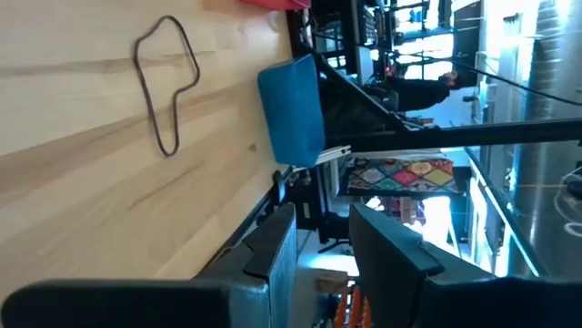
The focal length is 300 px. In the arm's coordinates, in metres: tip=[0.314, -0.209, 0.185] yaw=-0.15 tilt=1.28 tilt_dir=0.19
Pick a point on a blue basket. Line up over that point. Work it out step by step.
Blue basket: at (287, 80)
Where the gripper would land: left of the image
Offset right in the image ≈ 0.337 m
Offset up in the image ≈ 0.147 m
Image right, in the arm's axes = (cos(yaw), sin(yaw)) = (cos(-0.15), sin(-0.15)) = (0.989, -0.149)
Image up, in the arm's axes = (-sin(yaw), cos(yaw)) = (0.149, 0.989)
Move = offset right · image right + offset up · image up = 0.337 · (0.989, -0.149) + 0.147 · (0.149, 0.989) = (0.355, 0.095) m
Goal = tip + move = (0.314, -0.209) + (0.355, 0.095) = (0.669, -0.114) m
Distance to move = √(0.355² + 0.095²) = 0.367 m
Lined up before moving (within 0.02 m)? 0.367 ≥ 0.02, so no
